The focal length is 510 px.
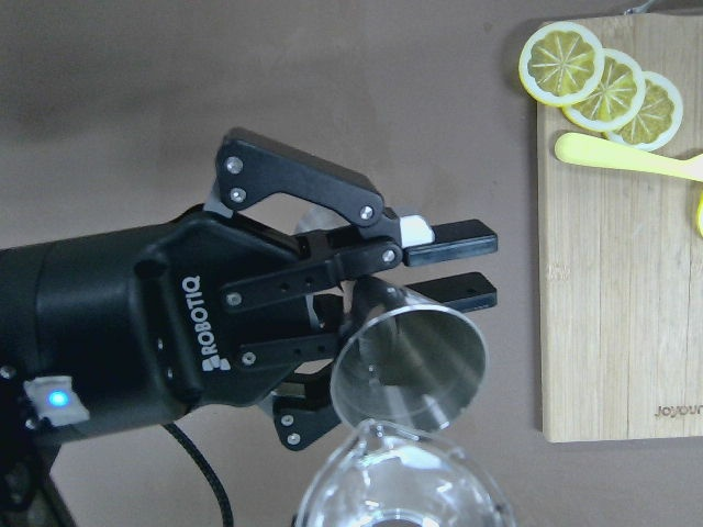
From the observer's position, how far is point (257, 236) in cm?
16.0

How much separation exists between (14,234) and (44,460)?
34.6 cm

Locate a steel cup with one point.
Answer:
(409,368)

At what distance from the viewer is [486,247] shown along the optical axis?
0.575 feet

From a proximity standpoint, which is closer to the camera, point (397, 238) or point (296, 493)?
point (397, 238)

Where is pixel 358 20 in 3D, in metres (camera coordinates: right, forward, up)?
(0.004, 0.386, 0.184)

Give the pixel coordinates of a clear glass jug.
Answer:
(402,483)

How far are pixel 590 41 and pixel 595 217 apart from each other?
127mm

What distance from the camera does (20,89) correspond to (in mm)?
407

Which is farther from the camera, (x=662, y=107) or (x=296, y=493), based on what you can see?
(x=296, y=493)

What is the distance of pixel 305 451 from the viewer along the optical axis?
0.45 meters

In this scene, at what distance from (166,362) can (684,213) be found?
385mm

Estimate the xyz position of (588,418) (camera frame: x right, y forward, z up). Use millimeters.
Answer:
(190, 410, -127)

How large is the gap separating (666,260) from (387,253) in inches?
12.49

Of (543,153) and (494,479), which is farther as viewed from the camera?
(494,479)

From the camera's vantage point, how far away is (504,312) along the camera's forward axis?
1.365 ft

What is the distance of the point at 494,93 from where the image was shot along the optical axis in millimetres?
389

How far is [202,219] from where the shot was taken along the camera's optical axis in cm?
15.5

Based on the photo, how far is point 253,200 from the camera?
153 millimetres
